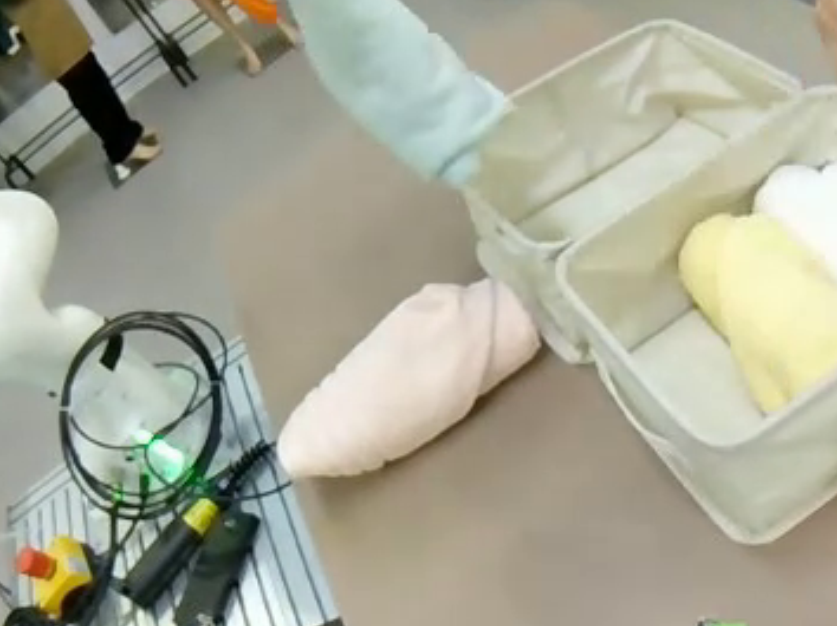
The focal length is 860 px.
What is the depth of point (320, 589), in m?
0.885
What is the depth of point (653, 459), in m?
0.643
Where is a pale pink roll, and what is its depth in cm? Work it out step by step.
Location: (452, 343)
Opposite edges: (301, 476), (510, 292)
Size in the image = √((510 − 301)² + (476 − 292)²) = 278 px
True size ≈ 23.4 cm
Distance = focal length × true size / size in the image = 860 × 23.4 / 278 = 72.4 cm
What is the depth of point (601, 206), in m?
0.819
